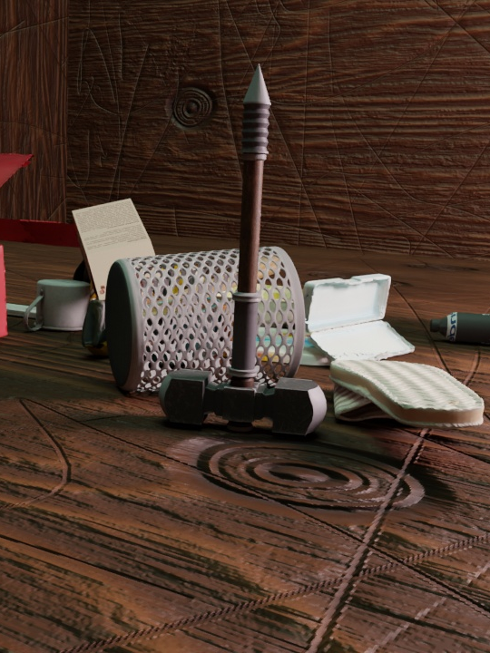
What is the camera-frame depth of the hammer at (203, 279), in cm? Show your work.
Edges: (105, 290), (297, 275)
Real size across the view ≈ 28.3 cm
Size in pixels = √((297 − 105)² + (290 − 275)²) = 193 px
Focal length ≈ 830 px
Depth = focal length × real size / size in pixels = 830 × 28.3 / 193 = 121.7 cm
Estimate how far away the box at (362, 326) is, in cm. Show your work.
Edges: (304, 347), (414, 347)
Real size across the view ≈ 14.9 cm
Size in pixels = 414 − 304 = 110 px
Depth = focal length × real size / size in pixels = 830 × 14.9 / 110 = 112.4 cm
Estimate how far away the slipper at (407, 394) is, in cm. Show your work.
Edges: (334, 389), (484, 403)
Real size across the view ≈ 14.5 cm
Size in pixels = √((484 − 334)² + (403 − 389)²) = 151 px
Depth = focal length × real size / size in pixels = 830 × 14.5 / 151 = 79.7 cm
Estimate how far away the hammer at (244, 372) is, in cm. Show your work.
Edges: (253, 73), (319, 426)
Real size across the view ≈ 32.1 cm
Size in pixels = √((319 − 253)² + (426 − 73)²) = 359 px
Depth = focal length × real size / size in pixels = 830 × 32.1 / 359 = 74.2 cm
